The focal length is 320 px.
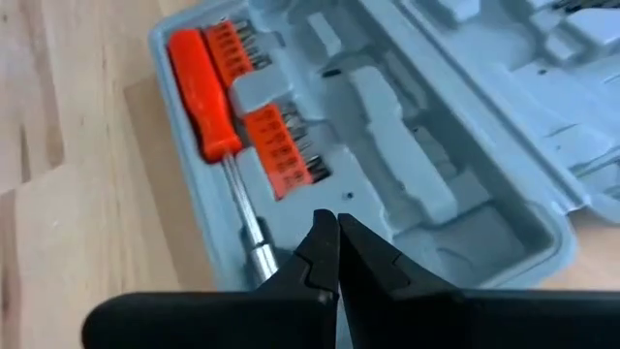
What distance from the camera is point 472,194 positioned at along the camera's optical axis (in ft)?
0.434

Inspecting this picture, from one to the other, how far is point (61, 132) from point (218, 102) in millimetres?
118

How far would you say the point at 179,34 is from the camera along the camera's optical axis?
0.181 meters

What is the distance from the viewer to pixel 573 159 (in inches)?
4.80

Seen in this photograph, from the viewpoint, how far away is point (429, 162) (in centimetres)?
13.3

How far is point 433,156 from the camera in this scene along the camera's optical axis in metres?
0.144

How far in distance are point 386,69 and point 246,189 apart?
9.2 cm

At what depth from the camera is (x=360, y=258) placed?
0.074m

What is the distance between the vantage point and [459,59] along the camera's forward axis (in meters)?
0.145

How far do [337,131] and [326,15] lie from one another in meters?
0.079

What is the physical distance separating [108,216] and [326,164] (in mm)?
120

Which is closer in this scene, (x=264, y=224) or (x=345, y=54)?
(x=264, y=224)

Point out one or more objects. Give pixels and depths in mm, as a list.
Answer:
- red-handled screwdriver (203, 92): 161 mm

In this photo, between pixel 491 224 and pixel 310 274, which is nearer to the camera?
pixel 310 274

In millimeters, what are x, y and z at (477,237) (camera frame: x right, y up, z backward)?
(69, -25, -128)

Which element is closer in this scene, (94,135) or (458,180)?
(458,180)

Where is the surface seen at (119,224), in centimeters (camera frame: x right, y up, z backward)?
(-10.0, -2.6, -16.3)

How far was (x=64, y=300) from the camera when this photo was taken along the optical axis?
5.96 inches
